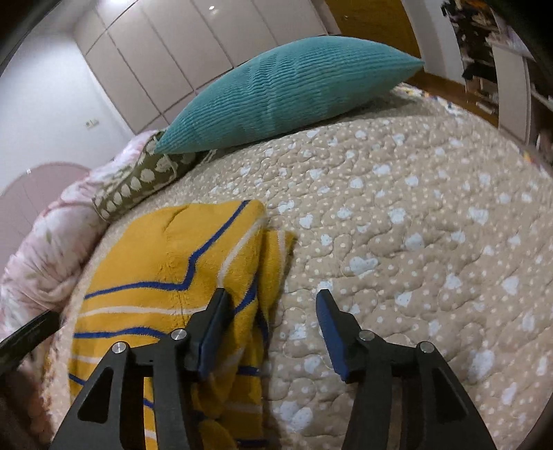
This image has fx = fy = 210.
<question>Checking: how far is pixel (240, 73) from my camera right now? Tell me briefly.</question>
<answer>Close to 25.4 centimeters.</answer>
<question>Along the viewing direction, how far away is pixel (255, 300)? Tell me briefly.</question>
<answer>Roughly 11.5 centimeters from the viewpoint.</answer>
<question>Estimate the camera's range to pixel (176, 158). Tell me briefly.</question>
<answer>Roughly 37.3 centimeters.</answer>
<question>Order pixel (381, 362) and pixel (143, 173) by distance to the camera: which is closest? Tell me briefly.</question>
<answer>Going with pixel (381, 362).</answer>
<question>Is pixel (347, 83) farther from the camera than pixel (174, 247), or is it the other way around? Answer in a sentence.</question>
<answer>Pixel (347, 83) is further away.</answer>
<question>Roughly how far is pixel (240, 73) from pixel (381, 362) in the actual scene? Tell me briefly.</question>
<answer>~36.7 centimeters</answer>
